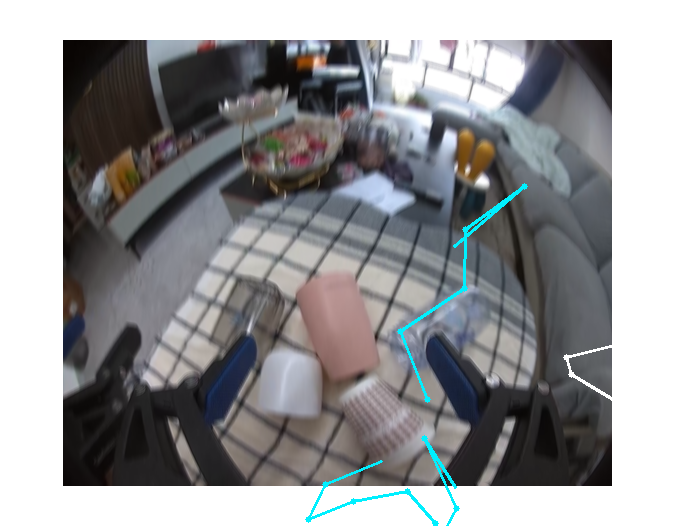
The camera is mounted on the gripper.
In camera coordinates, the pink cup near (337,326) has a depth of 20.3 centimetres.
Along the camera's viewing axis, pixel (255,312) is 21.2 centimetres out.
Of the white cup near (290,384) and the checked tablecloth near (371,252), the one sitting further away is the checked tablecloth.
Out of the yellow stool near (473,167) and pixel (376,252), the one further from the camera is the yellow stool near (473,167).
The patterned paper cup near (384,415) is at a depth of 15.8 centimetres.
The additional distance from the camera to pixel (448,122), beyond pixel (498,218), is 35.4 centimetres.
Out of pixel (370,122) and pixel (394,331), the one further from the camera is pixel (370,122).
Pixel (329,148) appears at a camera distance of 50.6 centimetres.
